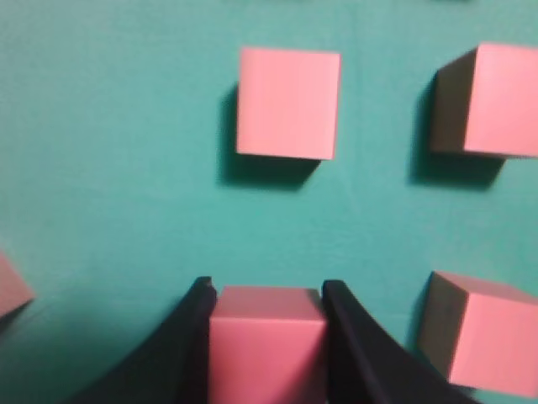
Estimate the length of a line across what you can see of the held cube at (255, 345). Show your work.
True size: about 2.9 cm
Endpoints: (208, 345), (324, 345)
Size in pixels = 324 - 208 = 116 px
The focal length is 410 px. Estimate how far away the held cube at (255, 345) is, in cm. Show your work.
Distance from the camera = focal length * true size / size in pixels = 410 * 2.9 / 116 = 10.2 cm
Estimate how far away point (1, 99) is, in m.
0.173
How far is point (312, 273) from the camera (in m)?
0.177
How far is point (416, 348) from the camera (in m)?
0.177
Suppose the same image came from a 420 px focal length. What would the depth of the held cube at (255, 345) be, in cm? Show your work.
Distance from the camera = focal length * true size / size in pixels = 420 * 2.9 / 116 = 10.5 cm
